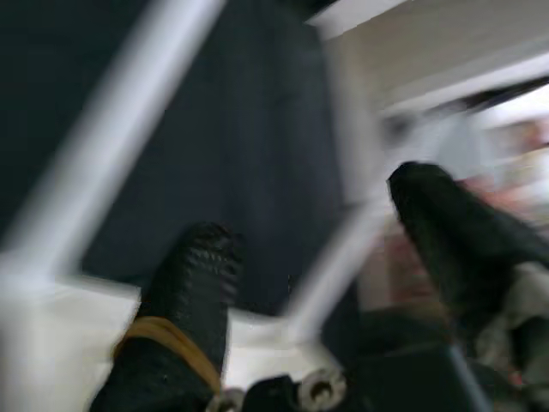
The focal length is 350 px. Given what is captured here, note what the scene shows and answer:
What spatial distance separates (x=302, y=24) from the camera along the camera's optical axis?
0.86m

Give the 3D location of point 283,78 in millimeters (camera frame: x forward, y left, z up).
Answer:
(815, -20, 287)

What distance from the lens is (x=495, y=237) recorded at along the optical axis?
0.08m

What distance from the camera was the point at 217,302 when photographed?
8.1cm

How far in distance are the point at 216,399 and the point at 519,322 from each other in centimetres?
6.0

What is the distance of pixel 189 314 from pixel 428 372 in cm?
4.8

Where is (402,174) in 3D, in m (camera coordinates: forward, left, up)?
(0.099, -0.036, 0.008)

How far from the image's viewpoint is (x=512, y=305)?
69mm

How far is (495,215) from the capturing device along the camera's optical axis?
80 millimetres

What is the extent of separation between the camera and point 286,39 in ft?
2.68

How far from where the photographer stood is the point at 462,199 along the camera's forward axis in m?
0.08

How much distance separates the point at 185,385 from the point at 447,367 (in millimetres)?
55

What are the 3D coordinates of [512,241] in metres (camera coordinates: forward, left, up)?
(0.073, -0.050, -0.009)

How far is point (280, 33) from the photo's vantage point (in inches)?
31.68

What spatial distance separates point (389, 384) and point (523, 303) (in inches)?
1.42

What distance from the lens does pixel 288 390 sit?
59mm

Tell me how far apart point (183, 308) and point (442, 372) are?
1.99 inches

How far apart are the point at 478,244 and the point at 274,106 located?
0.75 metres
